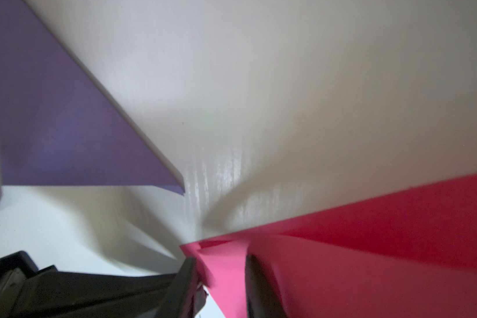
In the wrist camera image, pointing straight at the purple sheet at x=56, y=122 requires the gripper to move up.
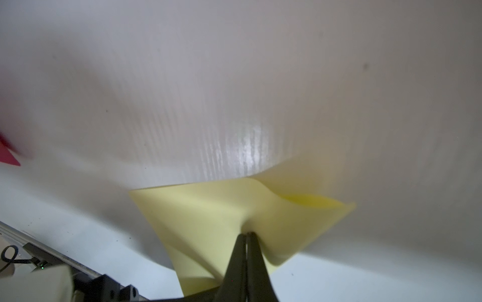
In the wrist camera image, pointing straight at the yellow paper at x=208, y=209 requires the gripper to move up.
